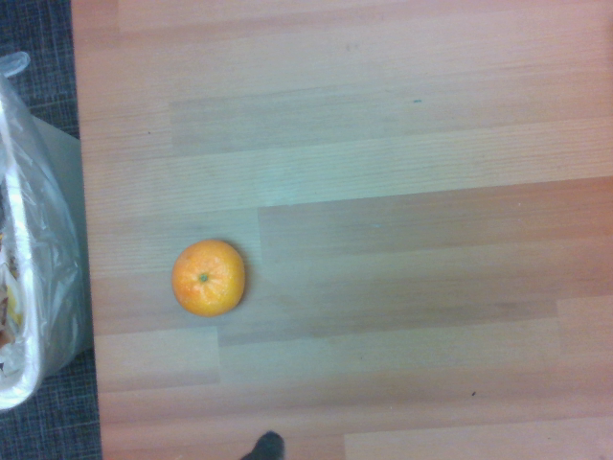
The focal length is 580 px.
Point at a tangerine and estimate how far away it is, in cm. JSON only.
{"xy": [209, 268], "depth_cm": 40.7}
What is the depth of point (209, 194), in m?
0.446
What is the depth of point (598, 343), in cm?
43.7
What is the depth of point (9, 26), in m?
1.164
